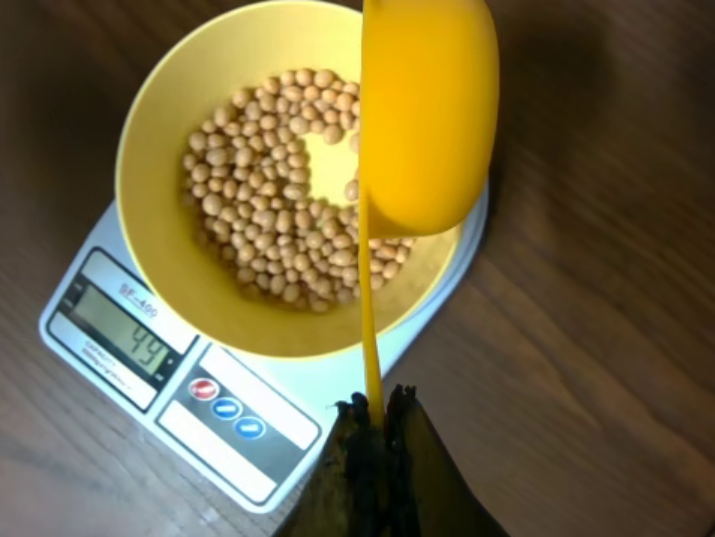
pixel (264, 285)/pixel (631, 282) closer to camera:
pixel (264, 285)
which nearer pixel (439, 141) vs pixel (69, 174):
pixel (439, 141)
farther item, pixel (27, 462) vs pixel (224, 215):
pixel (27, 462)
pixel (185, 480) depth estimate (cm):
25.8
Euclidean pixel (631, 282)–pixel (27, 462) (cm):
32.9
